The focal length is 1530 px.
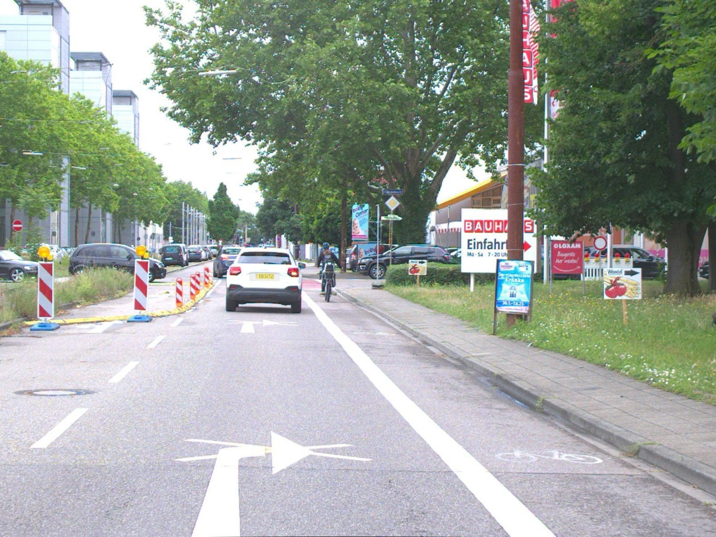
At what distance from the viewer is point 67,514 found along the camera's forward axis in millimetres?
8959

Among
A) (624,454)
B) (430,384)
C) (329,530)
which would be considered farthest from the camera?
(430,384)

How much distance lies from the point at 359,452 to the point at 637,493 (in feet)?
8.40

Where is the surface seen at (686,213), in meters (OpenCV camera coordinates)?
(8.72, -1.46, 40.91)

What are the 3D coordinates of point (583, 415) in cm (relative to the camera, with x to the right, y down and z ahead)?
(215, 140, 1471)

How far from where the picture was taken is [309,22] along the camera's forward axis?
243 feet

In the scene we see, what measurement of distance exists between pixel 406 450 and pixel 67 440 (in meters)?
2.75

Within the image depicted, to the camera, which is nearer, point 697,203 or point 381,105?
point 697,203

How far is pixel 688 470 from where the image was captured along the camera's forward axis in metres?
10.9

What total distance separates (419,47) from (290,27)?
6.24m

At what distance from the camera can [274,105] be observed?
75154 mm

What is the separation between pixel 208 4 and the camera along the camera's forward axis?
75.1m

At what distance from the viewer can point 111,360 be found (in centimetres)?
2139

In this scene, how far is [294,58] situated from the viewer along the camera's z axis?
257ft

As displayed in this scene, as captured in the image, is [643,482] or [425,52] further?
[425,52]

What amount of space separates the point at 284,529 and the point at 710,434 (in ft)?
17.6

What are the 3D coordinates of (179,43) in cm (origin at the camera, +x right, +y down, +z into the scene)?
(-886, -1108, 7579)

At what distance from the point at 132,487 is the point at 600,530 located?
3107 mm

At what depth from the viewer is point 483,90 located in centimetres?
7080

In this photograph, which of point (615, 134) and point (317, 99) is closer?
point (615, 134)

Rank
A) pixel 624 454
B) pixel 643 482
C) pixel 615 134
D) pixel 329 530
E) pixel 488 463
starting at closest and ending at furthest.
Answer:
pixel 329 530 < pixel 643 482 < pixel 488 463 < pixel 624 454 < pixel 615 134

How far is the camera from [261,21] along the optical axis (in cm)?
7253

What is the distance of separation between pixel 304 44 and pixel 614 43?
120ft
